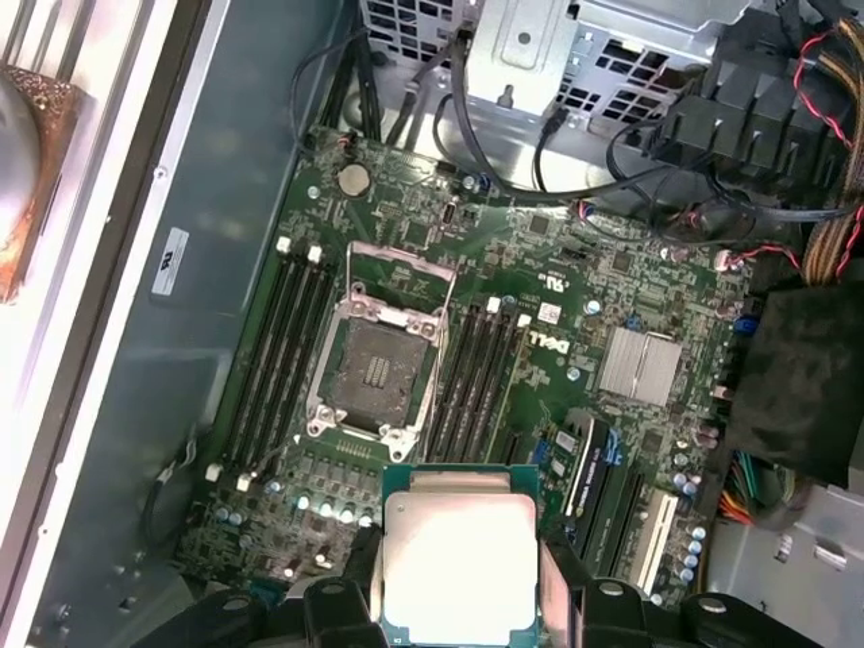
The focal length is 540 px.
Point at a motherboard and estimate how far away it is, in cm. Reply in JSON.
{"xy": [436, 323], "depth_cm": 33.7}
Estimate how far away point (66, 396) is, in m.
0.193
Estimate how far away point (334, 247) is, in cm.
34.8
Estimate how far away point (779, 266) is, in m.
0.322
